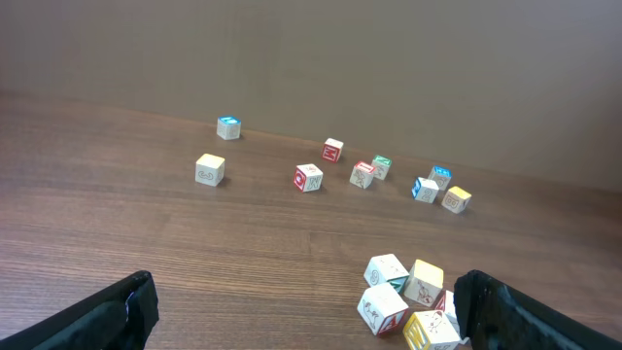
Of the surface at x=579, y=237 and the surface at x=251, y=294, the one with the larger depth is the surface at x=579, y=237.
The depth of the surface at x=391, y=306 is 0.28 m.
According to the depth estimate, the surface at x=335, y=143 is 0.57 m from the camera.
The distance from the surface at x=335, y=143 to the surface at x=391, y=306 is 0.34 m.
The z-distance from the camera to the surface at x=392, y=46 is 0.56 m.
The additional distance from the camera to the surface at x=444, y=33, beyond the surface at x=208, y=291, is 0.27 m.
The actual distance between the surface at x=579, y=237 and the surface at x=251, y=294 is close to 0.57 m.
